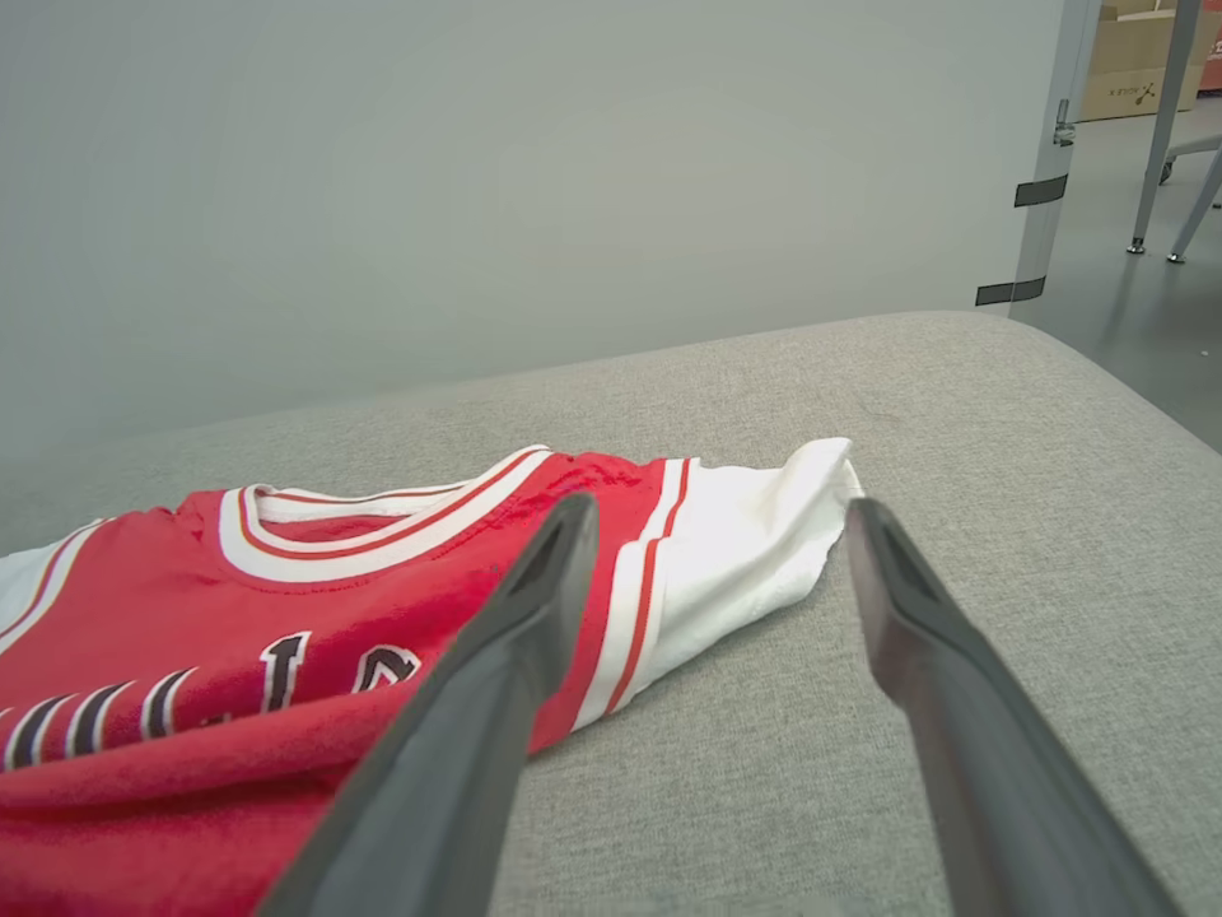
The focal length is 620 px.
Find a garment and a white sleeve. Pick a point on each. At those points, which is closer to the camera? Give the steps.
Garment: at (54, 806), depth ≈ 15.3 cm
White sleeve: at (744, 552), depth ≈ 22.2 cm
Compare the depths: 15.3 < 22.2
Closer to the camera: garment
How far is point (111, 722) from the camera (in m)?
0.183
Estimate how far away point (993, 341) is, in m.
0.411
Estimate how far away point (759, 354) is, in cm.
42.0
